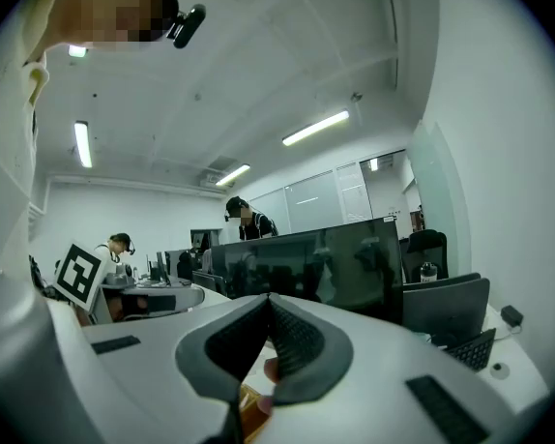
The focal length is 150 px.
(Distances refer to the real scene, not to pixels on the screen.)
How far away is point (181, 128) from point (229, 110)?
100.3 cm

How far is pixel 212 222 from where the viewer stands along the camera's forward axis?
4412 millimetres

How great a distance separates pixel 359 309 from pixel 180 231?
4391mm

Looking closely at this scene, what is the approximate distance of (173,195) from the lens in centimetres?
356.7

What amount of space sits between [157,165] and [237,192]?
2.358 metres

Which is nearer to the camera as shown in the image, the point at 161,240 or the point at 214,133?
the point at 214,133

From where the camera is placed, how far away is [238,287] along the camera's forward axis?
1.781ft

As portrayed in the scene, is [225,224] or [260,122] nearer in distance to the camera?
[260,122]

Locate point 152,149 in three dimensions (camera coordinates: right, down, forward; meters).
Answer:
(-2.681, -1.568, 2.341)

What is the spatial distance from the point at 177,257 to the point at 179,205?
3.435 metres

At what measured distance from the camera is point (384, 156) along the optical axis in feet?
7.216

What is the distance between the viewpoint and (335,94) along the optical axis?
2.036 meters

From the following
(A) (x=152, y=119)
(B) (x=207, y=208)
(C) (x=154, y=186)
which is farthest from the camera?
(B) (x=207, y=208)

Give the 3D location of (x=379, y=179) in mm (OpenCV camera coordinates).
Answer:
(1942, -803, 2415)

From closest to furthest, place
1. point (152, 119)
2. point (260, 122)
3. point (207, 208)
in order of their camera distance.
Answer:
point (152, 119) < point (260, 122) < point (207, 208)

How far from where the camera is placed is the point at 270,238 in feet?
1.582

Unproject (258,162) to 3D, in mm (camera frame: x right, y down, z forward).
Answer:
(-496, -1602, 3706)

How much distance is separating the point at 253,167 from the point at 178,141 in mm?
1975

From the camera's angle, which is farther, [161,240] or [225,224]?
[225,224]

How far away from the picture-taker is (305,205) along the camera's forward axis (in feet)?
10.107

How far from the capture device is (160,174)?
3.137 meters

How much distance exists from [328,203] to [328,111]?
1.873 meters

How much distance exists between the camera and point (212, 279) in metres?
0.872
